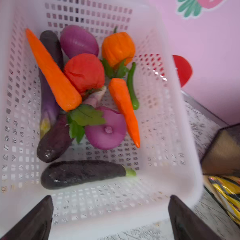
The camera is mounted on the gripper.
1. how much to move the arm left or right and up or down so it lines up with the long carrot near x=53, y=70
left by 8.8 centimeters, then up by 6.6 centimeters
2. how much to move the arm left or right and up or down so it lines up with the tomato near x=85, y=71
left by 4.0 centimeters, then up by 6.3 centimeters
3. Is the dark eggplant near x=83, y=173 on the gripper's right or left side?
left
